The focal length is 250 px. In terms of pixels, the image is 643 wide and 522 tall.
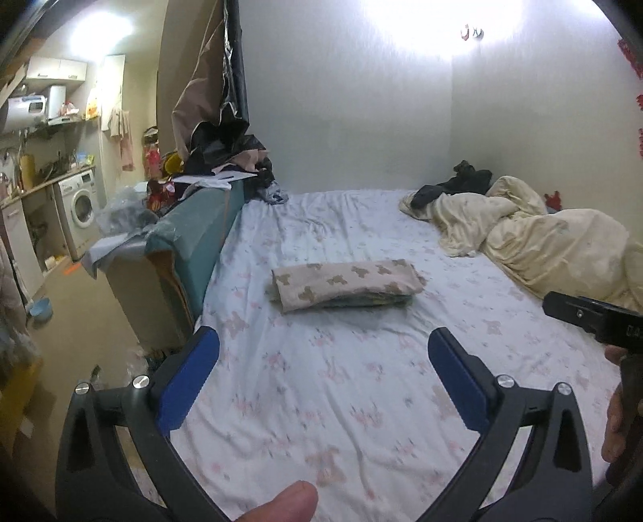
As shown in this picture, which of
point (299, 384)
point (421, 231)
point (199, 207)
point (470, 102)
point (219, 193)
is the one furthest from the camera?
point (470, 102)

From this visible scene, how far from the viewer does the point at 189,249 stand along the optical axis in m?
0.45

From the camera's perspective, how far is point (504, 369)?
36.7 centimetres

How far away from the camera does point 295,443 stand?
276 millimetres

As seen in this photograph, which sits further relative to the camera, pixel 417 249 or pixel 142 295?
pixel 417 249

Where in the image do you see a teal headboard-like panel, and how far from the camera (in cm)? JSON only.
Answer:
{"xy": [197, 237], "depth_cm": 49.6}

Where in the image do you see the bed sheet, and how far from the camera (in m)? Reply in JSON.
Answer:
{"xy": [322, 394], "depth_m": 0.359}

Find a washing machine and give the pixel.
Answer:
(80, 205)

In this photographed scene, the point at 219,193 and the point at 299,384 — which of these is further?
the point at 219,193

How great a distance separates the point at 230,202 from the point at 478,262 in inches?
36.80

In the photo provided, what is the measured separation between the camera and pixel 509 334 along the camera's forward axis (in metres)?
0.45

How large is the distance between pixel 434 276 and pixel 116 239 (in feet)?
3.27

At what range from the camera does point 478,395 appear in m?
0.06

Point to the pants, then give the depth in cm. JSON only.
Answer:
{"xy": [346, 286], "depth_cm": 52.6}

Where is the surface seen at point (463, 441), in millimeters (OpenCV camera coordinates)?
(218, 285, 256)

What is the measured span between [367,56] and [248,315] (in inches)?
65.12

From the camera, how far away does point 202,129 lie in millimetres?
906

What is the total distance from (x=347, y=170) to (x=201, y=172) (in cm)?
98.7

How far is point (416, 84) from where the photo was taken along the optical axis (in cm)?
131.5

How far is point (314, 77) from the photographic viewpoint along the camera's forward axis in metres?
1.24

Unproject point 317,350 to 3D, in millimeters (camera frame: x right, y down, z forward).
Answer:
(-11, 175, 444)
